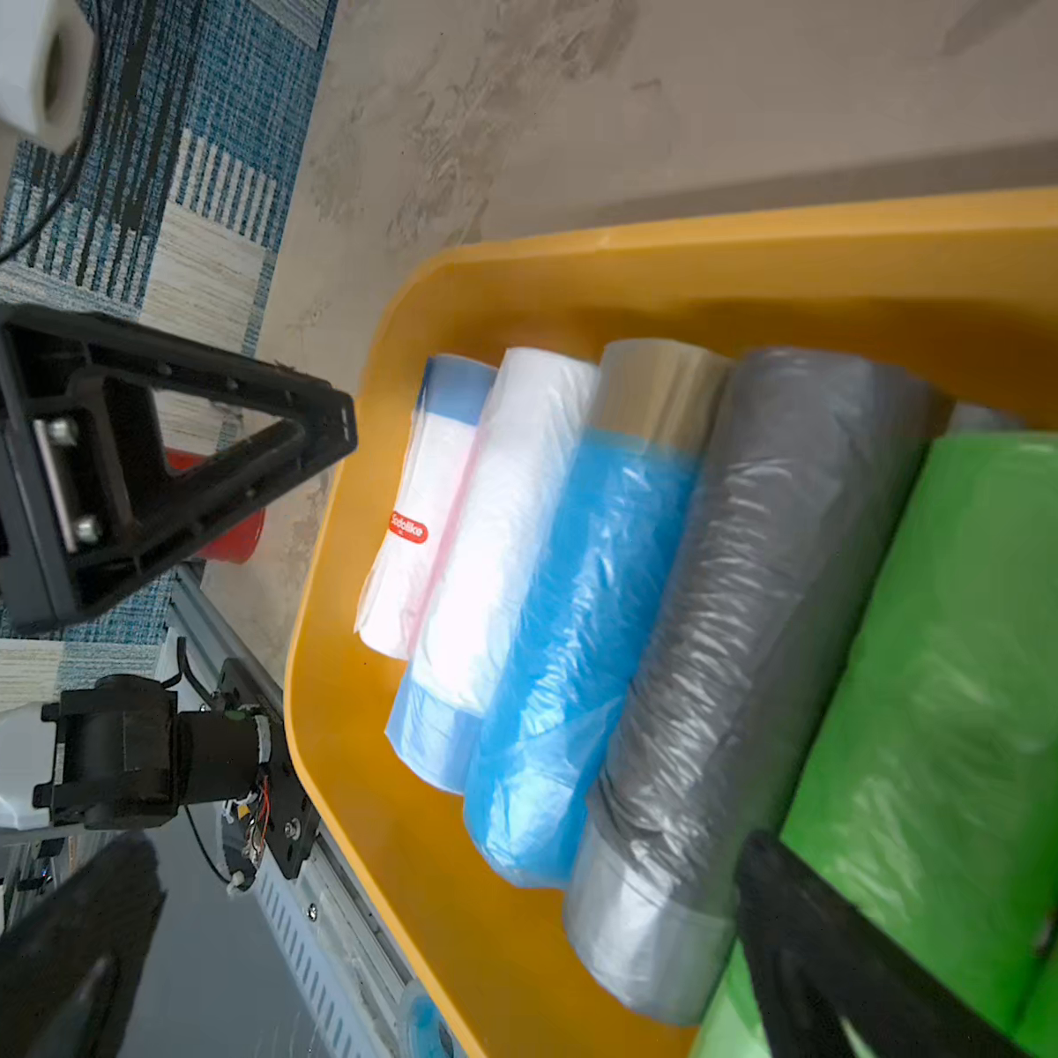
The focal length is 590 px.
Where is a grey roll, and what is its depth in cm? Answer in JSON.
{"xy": [733, 641], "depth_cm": 13.6}
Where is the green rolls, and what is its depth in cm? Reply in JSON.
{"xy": [998, 698], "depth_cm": 10.4}
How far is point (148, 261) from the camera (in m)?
0.636
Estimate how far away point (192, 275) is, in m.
0.663
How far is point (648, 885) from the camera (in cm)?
14.2
